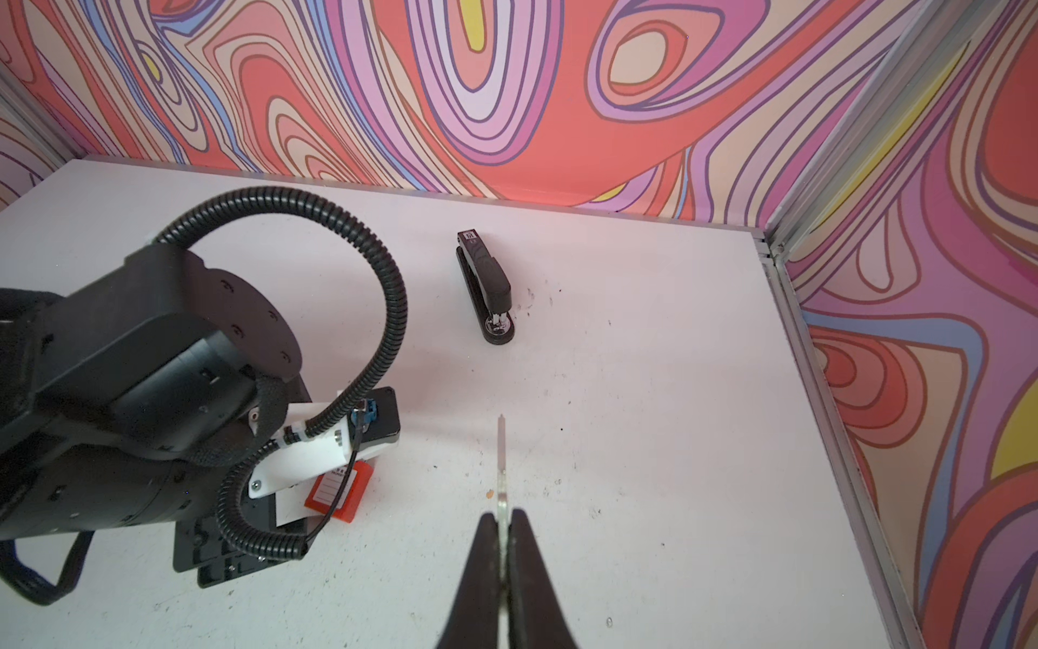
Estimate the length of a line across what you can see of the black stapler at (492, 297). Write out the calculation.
Actual size ~ 14.6 cm
Edges: (470, 230), (507, 341)
Size in the image = sqrt((507 - 470)**2 + (341 - 230)**2) = 117 px
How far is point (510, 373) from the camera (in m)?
0.40
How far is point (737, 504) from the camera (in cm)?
32.6
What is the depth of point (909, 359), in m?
0.35
